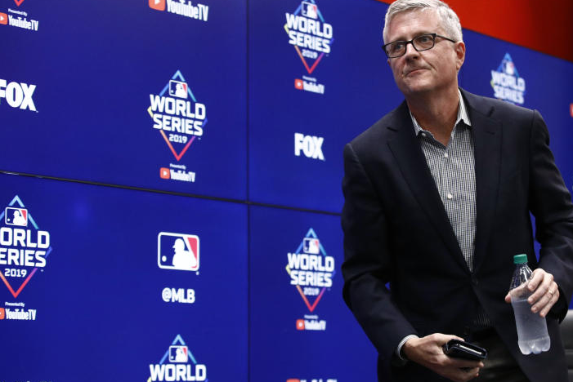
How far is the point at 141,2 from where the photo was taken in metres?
3.74

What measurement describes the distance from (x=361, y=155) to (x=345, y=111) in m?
1.86

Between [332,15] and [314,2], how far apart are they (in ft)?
0.40

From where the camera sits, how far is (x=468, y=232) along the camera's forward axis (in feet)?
7.97

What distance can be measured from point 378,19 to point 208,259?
1.64m

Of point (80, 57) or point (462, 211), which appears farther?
point (80, 57)

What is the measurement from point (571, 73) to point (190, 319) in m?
3.21

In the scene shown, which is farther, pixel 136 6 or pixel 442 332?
pixel 136 6

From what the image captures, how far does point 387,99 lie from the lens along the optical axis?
4605mm

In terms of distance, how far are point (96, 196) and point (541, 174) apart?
1739mm

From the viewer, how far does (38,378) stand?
3197 millimetres

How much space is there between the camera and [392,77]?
4676 millimetres

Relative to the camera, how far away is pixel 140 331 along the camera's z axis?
3.51 meters

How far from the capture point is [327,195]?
14.0 feet

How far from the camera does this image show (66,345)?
3.29 metres

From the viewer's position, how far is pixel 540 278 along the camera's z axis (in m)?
2.17

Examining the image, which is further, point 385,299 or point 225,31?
point 225,31

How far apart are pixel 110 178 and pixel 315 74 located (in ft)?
4.04

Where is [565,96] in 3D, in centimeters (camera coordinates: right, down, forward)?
(172, -58, 558)

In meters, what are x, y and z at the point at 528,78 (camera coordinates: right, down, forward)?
(1.44, -0.67, 5.38)

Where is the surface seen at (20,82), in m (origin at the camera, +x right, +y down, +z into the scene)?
(-0.97, -0.40, 3.34)
